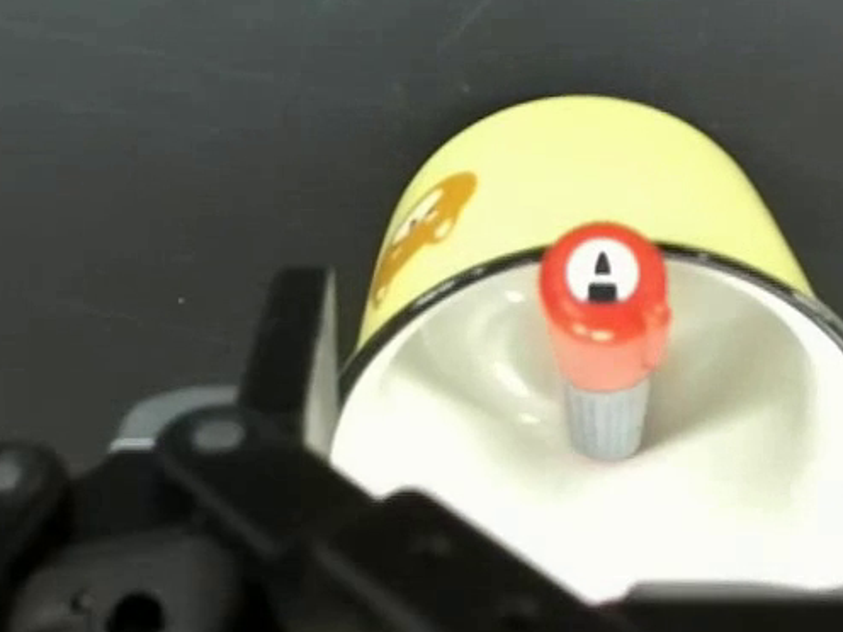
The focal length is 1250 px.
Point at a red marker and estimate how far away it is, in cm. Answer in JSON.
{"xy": [607, 289], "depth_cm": 16.8}
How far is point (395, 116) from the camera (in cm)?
27.2
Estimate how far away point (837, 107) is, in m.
0.27
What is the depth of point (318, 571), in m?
0.09
